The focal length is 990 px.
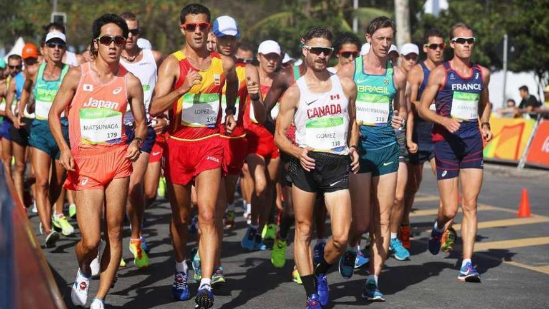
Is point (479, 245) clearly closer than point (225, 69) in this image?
No

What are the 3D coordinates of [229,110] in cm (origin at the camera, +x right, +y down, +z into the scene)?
(-37, -36, 822)

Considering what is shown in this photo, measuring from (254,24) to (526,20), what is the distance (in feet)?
63.2

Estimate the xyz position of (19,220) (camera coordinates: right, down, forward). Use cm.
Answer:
(-99, 26, 383)

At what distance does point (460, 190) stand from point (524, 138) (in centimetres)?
461

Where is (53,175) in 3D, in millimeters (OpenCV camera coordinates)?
(-2521, 235, 11344)

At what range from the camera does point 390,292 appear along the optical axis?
27.5 feet

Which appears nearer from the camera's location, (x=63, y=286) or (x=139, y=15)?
(x=63, y=286)

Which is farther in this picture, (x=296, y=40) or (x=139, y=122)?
(x=296, y=40)

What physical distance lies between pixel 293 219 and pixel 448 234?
5.60ft

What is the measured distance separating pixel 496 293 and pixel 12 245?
5.66 metres

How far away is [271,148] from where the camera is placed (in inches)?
432

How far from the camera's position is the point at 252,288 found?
8.48 m

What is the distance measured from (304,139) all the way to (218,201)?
109cm

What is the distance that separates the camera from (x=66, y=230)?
11.6 m

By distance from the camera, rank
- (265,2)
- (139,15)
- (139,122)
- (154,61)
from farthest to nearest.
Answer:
(265,2) > (139,15) > (154,61) > (139,122)

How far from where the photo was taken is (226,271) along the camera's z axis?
30.7 feet

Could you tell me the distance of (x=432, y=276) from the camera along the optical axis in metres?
9.23

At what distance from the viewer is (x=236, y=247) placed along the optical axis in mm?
11016

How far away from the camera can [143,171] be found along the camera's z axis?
9.32 metres

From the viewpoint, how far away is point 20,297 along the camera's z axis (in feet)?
10.5

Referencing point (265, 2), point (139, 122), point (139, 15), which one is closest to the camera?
point (139, 122)

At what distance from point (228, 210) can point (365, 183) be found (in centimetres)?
486
